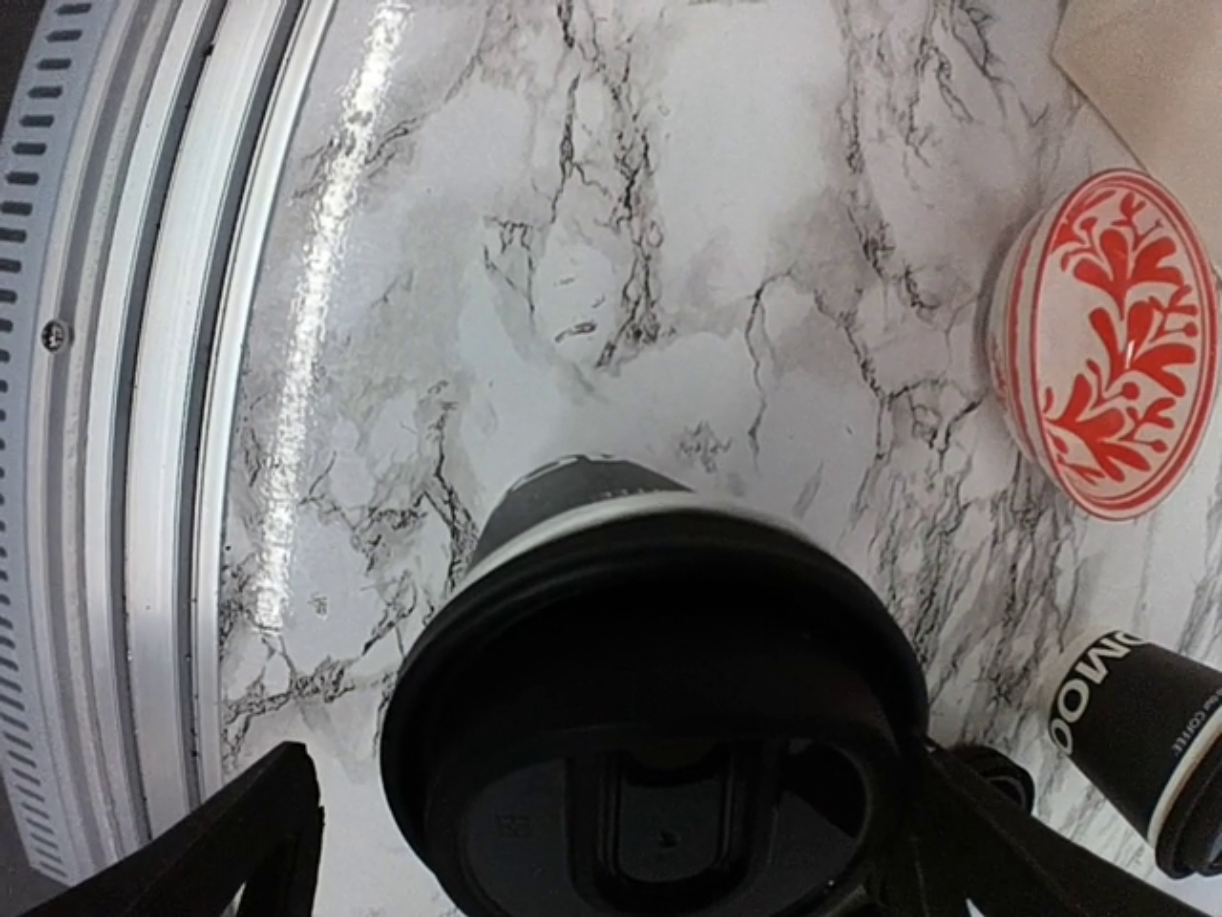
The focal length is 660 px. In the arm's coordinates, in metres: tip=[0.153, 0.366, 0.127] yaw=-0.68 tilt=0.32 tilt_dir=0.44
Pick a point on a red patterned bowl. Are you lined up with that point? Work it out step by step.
Red patterned bowl: at (1100, 344)
Going straight down, the gripper lands at: (602, 787)
Gap right in the picture ~ 0.213 m
Gap up in the picture ~ 0.073 m
Picture right, in the arm's axes = (cos(yaw), sin(yaw)) = (cos(-0.68), sin(-0.68)) = (0.778, -0.629)
Picture up, in the arm's axes = (-sin(yaw), cos(yaw)) = (0.629, 0.778)
Move = gap right * picture right + gap up * picture up = 0.213 * (0.778, -0.629) + 0.073 * (0.629, 0.778) = (0.212, -0.077) m
Target = tip + move = (0.153, 0.366) + (0.212, -0.077) = (0.365, 0.289) m
Length of the move = sqrt(0.212**2 + (-0.077)**2) = 0.226 m
Lined up (within 0.02 m)? 0.226 >= 0.02, so no
